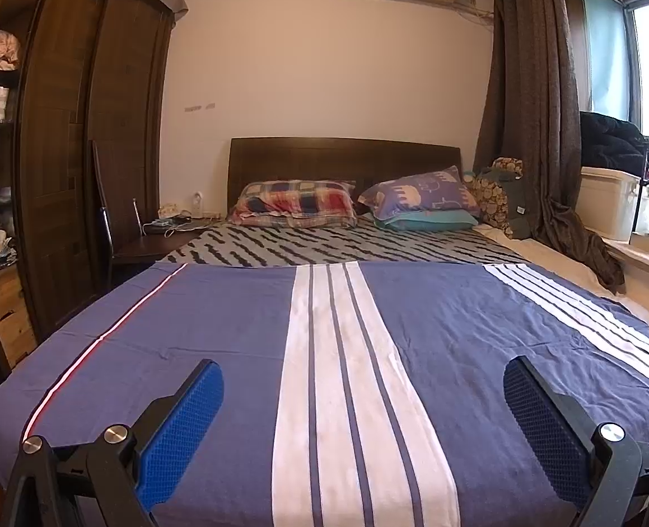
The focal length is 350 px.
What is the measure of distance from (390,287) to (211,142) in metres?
1.715

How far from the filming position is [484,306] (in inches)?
31.24

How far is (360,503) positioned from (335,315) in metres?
0.476

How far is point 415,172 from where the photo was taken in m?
2.058

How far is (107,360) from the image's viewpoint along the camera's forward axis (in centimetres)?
52.1

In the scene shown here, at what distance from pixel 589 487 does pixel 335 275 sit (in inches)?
38.14

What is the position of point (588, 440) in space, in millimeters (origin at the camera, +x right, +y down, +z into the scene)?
(62, 43, 56)

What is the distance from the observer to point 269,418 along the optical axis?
0.425m

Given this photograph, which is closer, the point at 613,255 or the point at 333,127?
the point at 613,255

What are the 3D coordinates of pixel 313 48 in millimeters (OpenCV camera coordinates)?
(-110, -1378, 1920)

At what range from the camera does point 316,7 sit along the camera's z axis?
1.828 metres

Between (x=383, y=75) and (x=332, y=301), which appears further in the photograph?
(x=383, y=75)

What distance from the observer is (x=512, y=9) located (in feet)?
4.814

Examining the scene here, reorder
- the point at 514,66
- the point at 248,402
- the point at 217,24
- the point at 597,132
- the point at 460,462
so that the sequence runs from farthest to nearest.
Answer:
the point at 217,24 > the point at 514,66 > the point at 597,132 > the point at 248,402 > the point at 460,462

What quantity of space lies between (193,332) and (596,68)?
232.1cm

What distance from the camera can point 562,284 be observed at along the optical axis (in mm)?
928

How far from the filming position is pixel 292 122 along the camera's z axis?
80.79 inches

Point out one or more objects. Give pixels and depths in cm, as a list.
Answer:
- wide bed (231, 329): 67.5 cm
- dark wardrobe (85, 139): 130.5 cm
